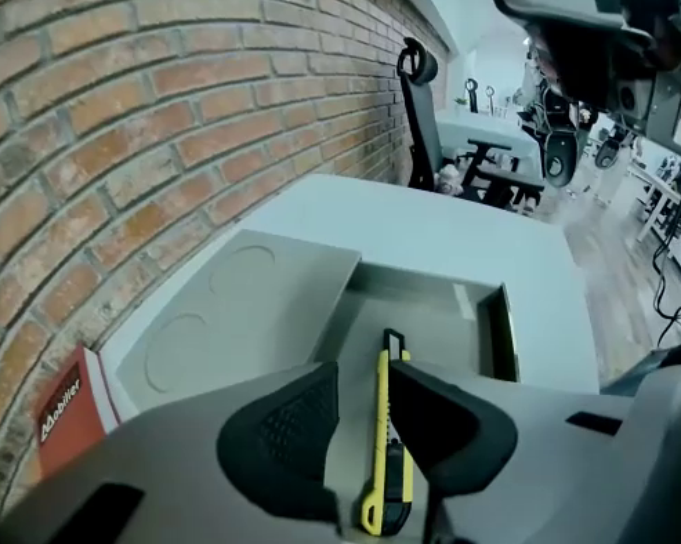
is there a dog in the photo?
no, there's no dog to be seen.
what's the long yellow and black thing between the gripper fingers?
it's a utility knife, the box cutter kind.
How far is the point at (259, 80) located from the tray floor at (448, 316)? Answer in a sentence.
A string stretched from the point at (259, 80) to the tray floor at (448, 316) would measure 50.1cm.
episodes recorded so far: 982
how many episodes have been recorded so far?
982 episodes
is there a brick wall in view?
yes, a brick wall runs along the left side.
